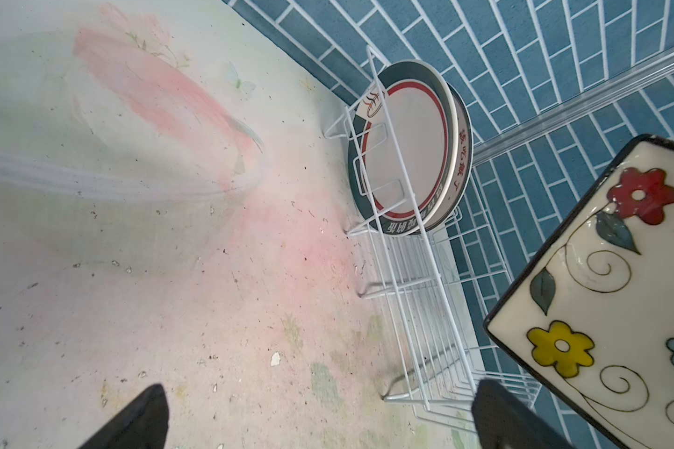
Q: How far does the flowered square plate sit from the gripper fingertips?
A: 32.9 cm
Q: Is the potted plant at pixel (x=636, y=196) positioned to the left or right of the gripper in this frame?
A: There isn't a potted plant in this view.
